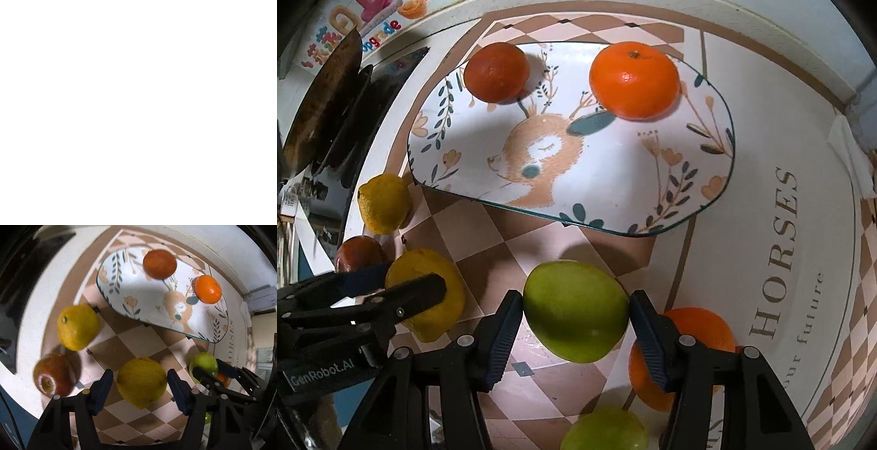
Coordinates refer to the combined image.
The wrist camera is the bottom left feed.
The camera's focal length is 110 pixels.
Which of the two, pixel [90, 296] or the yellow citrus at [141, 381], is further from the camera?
pixel [90, 296]
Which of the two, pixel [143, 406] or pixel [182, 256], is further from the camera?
pixel [182, 256]
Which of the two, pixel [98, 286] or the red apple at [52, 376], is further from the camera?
pixel [98, 286]
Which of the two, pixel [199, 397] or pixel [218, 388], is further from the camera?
pixel [218, 388]
